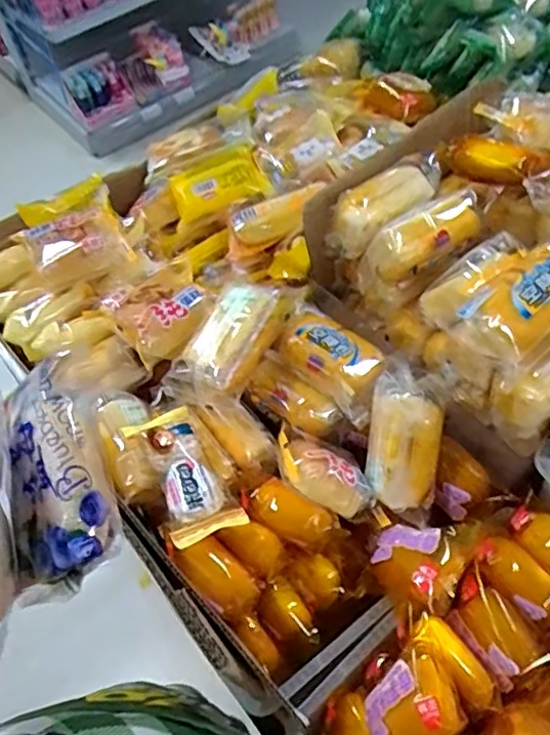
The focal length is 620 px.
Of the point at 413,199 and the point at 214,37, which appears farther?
the point at 214,37

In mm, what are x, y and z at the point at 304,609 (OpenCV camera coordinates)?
(28, 226, 570)

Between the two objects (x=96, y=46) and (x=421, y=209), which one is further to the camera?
(x=96, y=46)

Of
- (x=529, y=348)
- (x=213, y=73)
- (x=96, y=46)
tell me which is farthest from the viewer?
(x=213, y=73)

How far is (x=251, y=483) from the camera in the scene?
0.569 metres

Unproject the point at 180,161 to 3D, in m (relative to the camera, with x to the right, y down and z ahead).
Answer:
(-0.116, -0.253, 0.765)

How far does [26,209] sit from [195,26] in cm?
173.5

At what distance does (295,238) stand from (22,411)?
1.263 ft

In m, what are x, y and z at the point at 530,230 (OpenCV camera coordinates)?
(0.259, -0.139, 0.623)

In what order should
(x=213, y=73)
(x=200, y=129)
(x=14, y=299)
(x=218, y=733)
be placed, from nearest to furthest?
(x=218, y=733) < (x=14, y=299) < (x=200, y=129) < (x=213, y=73)

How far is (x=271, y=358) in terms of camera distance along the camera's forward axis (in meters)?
0.655

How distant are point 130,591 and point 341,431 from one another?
88.3 cm

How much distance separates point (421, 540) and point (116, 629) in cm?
99.3

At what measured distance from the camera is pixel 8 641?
4.088 ft

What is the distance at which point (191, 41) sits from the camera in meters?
2.186

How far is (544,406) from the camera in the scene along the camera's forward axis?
1.593 feet

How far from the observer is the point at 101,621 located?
4.227 ft

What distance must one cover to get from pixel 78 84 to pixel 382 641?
2030 millimetres

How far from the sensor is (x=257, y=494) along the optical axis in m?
0.557

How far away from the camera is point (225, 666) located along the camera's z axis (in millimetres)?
404

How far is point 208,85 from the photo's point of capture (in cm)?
227.3

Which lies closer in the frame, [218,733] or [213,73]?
[218,733]

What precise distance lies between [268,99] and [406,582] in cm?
62.2
